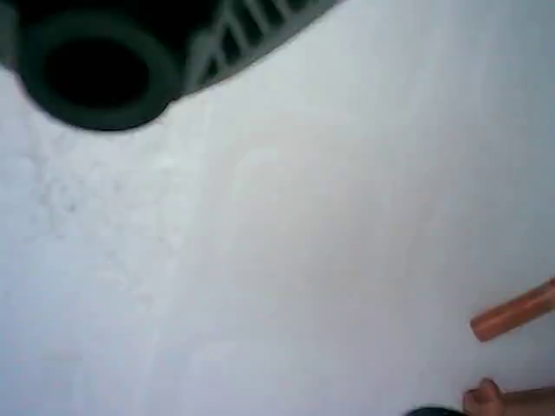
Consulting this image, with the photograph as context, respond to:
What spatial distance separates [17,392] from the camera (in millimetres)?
255

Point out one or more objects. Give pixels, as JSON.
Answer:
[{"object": "black hollow sleeve", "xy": [98, 75]}]
